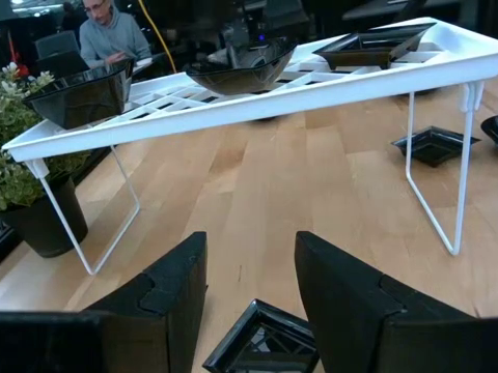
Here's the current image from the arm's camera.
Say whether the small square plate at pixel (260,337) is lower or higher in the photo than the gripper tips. The small square plate at pixel (260,337) is lower in the photo.
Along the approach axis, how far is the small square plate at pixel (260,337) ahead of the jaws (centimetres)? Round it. 9 cm or so.
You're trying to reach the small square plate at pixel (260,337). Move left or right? Right!
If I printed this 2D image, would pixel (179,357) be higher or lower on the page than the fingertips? In the 2D image, pixel (179,357) appears lower than the fingertips.
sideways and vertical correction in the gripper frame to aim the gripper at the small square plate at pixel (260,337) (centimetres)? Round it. Go 2 cm to the right and 12 cm down.
